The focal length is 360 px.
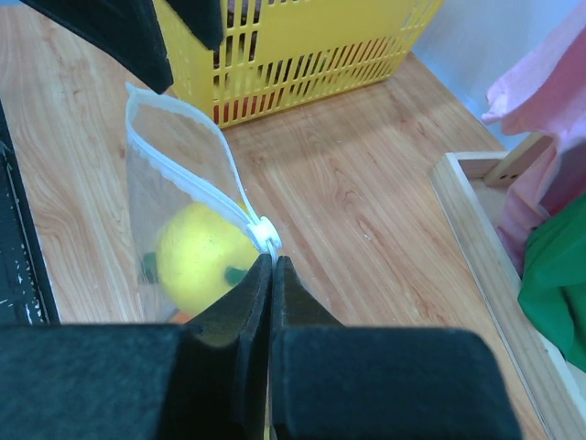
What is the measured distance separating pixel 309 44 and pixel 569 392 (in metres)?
0.48

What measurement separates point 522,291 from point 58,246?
0.50m

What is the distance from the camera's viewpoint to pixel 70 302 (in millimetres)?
353

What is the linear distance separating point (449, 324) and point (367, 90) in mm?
411

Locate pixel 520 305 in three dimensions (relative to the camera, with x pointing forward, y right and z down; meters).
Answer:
(0.379, 0.248, 0.095)

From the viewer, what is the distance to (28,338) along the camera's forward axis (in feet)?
0.11

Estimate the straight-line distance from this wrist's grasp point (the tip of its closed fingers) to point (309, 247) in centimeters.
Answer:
29.4

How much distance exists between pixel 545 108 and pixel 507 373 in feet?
0.96

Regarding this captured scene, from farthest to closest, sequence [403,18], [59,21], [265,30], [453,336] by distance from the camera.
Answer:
[403,18]
[265,30]
[59,21]
[453,336]

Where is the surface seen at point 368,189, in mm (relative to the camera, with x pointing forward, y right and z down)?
(510, 112, -41)

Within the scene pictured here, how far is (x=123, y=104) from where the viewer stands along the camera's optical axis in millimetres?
498

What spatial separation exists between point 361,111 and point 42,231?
48.3 centimetres

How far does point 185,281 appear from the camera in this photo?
196mm

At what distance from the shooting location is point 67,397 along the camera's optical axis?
0.03 meters

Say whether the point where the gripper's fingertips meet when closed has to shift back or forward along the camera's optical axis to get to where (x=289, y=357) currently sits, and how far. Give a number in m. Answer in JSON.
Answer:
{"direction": "back", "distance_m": 0.118}

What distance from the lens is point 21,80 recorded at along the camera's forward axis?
19.10 inches

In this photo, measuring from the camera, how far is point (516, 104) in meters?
0.31

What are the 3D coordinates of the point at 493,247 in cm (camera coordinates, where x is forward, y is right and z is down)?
(43.4, 25.0, 3.7)

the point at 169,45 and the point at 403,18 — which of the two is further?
the point at 403,18

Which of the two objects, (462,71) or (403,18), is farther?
(462,71)

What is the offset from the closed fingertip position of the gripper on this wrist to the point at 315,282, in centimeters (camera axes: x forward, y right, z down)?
(27.0, 3.6, 5.7)

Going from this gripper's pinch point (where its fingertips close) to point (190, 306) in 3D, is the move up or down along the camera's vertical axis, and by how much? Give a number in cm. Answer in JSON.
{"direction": "down", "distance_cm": 2.9}

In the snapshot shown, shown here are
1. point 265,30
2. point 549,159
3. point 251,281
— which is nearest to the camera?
point 251,281

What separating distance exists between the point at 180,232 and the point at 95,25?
0.10 metres

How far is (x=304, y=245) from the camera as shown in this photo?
44.2cm

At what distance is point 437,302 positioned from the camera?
43.8 centimetres

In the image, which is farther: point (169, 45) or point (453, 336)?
point (169, 45)
